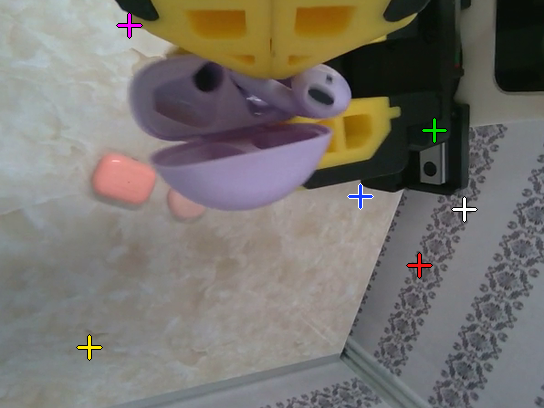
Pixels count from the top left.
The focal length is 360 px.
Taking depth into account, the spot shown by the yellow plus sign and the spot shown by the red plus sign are 60.0 cm apart.
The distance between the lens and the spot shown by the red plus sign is 72.9 cm.
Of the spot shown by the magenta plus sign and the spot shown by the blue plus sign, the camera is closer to the spot shown by the magenta plus sign.
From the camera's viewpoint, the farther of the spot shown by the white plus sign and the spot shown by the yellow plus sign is the spot shown by the white plus sign.
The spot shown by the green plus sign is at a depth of 12.1 cm.
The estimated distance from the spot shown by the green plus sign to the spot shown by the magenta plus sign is 31.8 cm.
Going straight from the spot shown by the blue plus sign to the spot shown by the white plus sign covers 21.7 cm.
